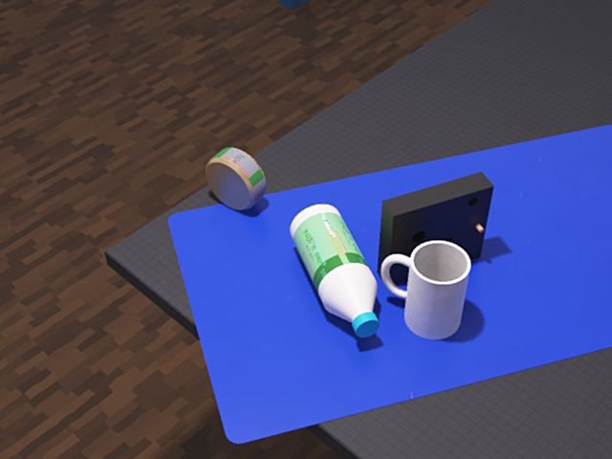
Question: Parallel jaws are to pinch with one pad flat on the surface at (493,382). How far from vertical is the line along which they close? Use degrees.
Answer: 3°

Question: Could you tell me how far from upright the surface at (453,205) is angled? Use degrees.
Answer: 0°

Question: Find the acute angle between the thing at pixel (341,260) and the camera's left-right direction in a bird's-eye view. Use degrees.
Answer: 71°

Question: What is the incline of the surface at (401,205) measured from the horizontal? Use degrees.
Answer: 0°

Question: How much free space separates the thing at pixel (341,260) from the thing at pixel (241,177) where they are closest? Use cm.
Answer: 7.5cm

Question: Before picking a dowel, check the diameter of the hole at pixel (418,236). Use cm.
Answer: 1.8cm

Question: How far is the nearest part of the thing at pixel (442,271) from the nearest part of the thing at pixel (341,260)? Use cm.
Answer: 0.9cm

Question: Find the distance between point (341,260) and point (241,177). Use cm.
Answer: 19.8cm

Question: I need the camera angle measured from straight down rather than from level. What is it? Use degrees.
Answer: 45°

